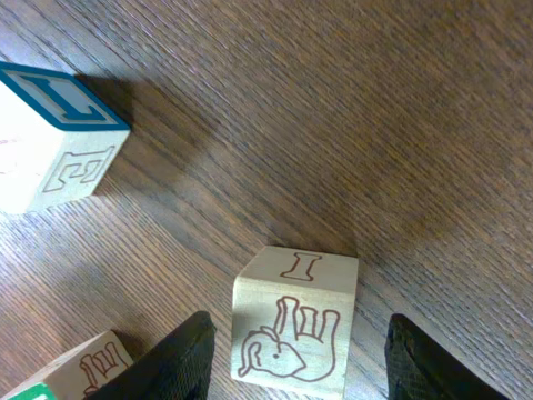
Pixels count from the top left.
- If this image had been mistakenly mirrored left-to-right, on which side of the faint drawing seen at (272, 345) would the top block seen at (36, 135) appear, right or left?
- right
- Approaching the top block seen at (36, 135) to sweep it apart from the faint drawing: come at it from the right or left, in camera terms?
- right
- Reading the photo row by row from the top, which of the faint drawing or the top block seen at (36, 135) would you reach first?
- the top block
- Which is safer from a crop that removes the bottom part of the photo, the top block seen at (36, 135) or the faint drawing?
- the top block
